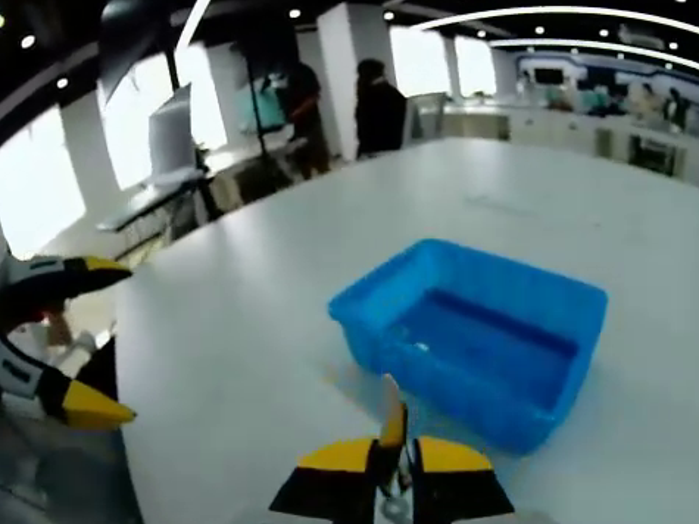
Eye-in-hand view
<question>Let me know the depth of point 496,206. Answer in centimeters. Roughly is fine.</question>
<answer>Around 45 centimeters.</answer>
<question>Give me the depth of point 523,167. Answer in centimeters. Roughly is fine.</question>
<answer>It's about 64 centimeters away.</answer>
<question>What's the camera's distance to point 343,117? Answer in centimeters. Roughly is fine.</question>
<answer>Estimated at 368 centimeters.</answer>
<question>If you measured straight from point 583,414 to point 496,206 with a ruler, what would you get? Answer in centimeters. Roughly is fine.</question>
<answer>The distance is about 37 centimeters.</answer>
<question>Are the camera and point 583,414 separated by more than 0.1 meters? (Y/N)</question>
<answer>Y.</answer>
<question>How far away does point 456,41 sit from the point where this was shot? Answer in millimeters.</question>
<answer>Point 456,41 sits about 4254 millimeters away.</answer>
